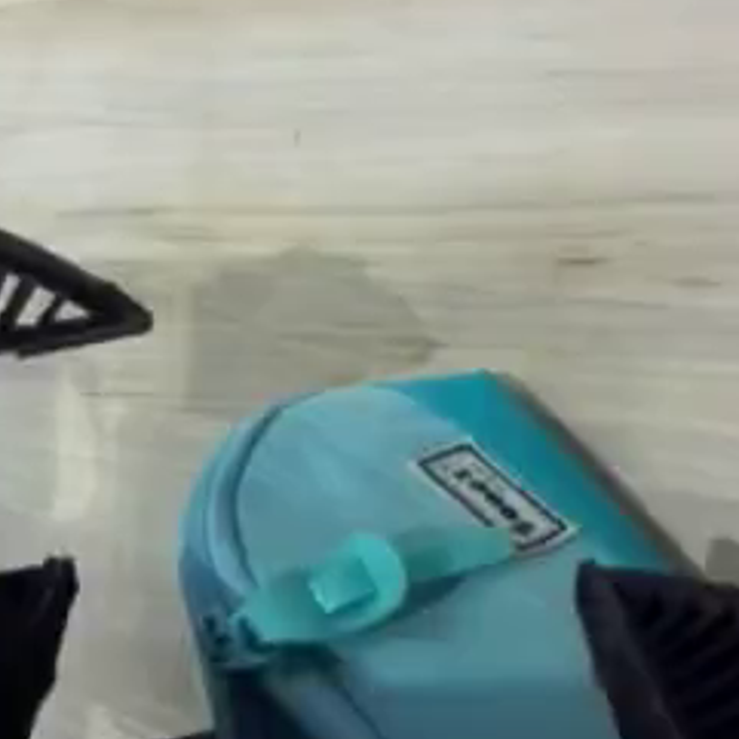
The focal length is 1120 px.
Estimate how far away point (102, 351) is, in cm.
37.9
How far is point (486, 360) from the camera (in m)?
0.30
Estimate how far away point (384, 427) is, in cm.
25.9
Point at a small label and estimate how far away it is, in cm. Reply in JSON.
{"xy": [461, 470], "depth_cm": 25.0}
